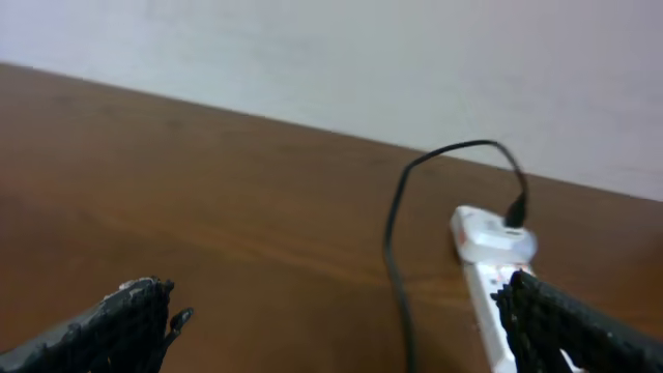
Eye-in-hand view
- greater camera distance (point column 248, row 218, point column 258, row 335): point column 248, row 218
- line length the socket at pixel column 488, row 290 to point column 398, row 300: 84 millimeters
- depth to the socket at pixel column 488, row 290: 309 millimeters
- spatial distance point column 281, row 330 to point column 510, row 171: 493 millimeters
